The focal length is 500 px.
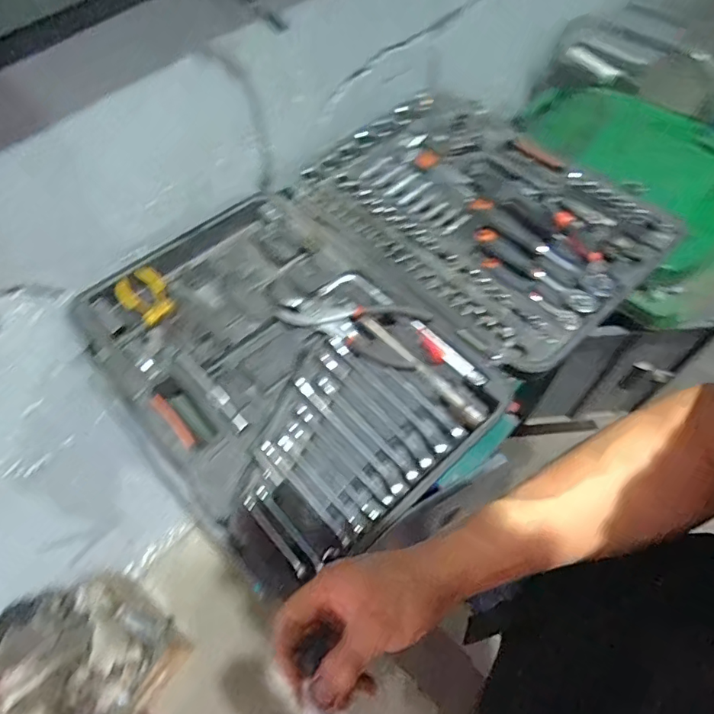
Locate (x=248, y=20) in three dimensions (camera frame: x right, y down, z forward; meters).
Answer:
(-0.138, -0.425, 0.629)

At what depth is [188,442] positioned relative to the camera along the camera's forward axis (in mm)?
557

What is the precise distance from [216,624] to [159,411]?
3.558ft

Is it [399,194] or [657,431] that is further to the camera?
[399,194]

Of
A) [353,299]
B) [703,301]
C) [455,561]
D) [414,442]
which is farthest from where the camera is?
[703,301]

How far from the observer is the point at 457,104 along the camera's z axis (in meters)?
0.865

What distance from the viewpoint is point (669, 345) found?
3.548 ft

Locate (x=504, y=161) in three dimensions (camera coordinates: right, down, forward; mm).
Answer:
(243, -322, 818)

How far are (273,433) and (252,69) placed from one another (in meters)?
0.517

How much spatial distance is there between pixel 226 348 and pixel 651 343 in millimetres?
926

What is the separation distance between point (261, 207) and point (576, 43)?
115.3 centimetres

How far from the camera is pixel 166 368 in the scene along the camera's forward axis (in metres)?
0.614

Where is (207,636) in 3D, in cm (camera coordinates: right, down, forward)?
(-41.5, 77.8, 138.4)

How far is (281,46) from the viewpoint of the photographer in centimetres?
72.5

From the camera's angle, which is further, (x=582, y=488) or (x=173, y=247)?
(x=173, y=247)

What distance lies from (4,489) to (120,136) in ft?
2.074

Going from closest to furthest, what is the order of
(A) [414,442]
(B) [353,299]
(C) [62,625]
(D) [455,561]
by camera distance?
(D) [455,561] < (A) [414,442] < (B) [353,299] < (C) [62,625]

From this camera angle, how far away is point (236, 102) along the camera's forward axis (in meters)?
0.719

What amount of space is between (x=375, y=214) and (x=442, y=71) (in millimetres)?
934

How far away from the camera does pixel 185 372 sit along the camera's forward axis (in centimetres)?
60.9

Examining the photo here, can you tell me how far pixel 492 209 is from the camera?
74.6 centimetres

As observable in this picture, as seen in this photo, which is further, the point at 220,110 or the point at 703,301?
the point at 703,301

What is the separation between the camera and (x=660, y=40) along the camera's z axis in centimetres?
123.1
